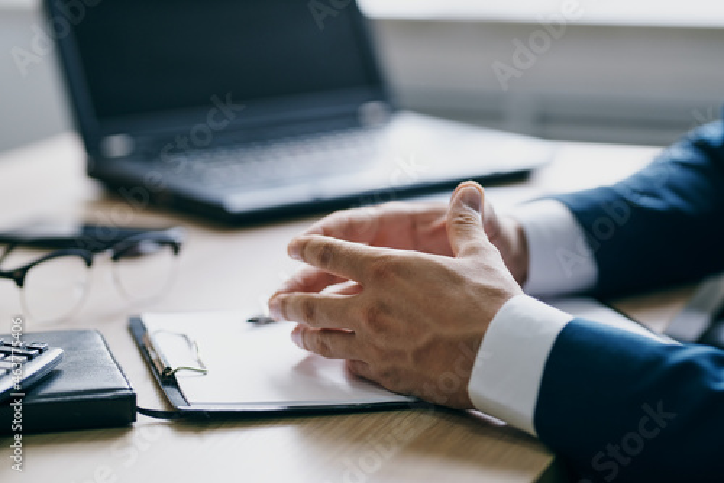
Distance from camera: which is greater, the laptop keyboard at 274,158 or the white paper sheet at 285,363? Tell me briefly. The laptop keyboard, by depth.
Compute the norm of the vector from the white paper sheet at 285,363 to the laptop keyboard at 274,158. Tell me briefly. 17.3 inches or so.
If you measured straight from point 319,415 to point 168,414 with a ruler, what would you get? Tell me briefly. Just about 3.6 inches.
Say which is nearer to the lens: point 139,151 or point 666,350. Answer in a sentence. Point 666,350 is closest.
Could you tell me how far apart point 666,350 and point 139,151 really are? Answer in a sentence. I'd say 26.1 inches.
